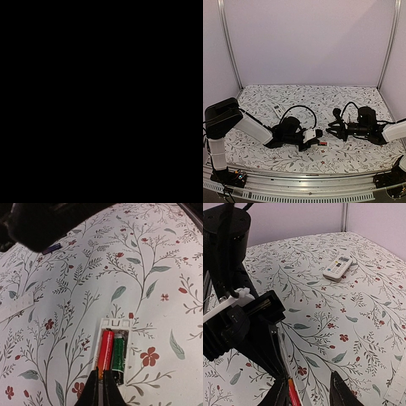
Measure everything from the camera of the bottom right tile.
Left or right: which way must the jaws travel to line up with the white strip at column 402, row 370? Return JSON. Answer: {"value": "right"}
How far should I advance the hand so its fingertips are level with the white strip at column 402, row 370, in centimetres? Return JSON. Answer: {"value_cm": 6.2}
